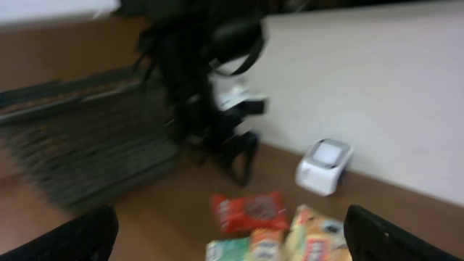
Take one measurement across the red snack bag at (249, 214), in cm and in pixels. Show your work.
Actual size: about 7.3 cm
Edge pixels: (249, 196), (250, 229)
Size in pixels = sqrt((250 - 249)^2 + (229 - 196)^2) = 33 px
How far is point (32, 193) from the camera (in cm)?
66.3
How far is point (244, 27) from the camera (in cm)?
25.2
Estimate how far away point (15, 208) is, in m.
0.611
